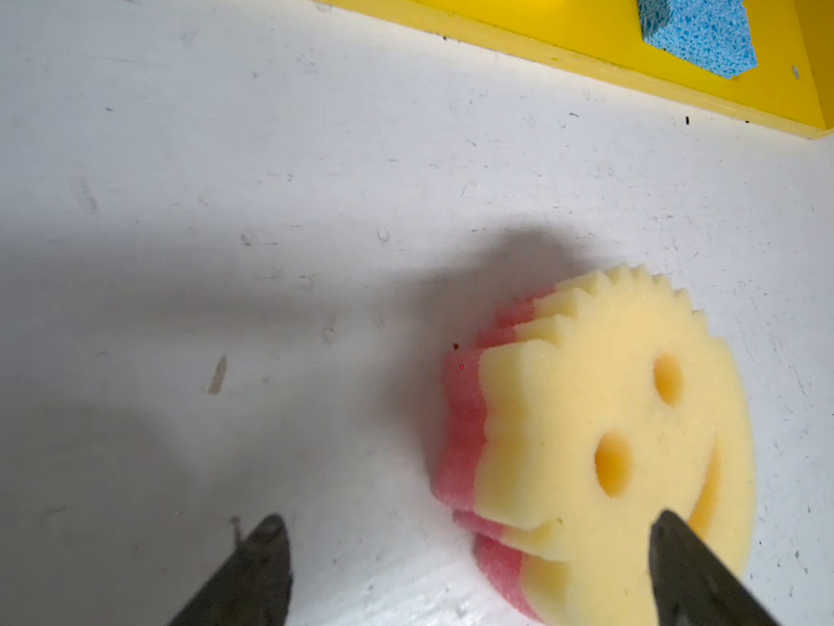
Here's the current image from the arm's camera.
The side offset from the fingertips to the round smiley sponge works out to 0.041 meters right.
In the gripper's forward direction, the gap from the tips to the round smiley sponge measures 0.039 meters.
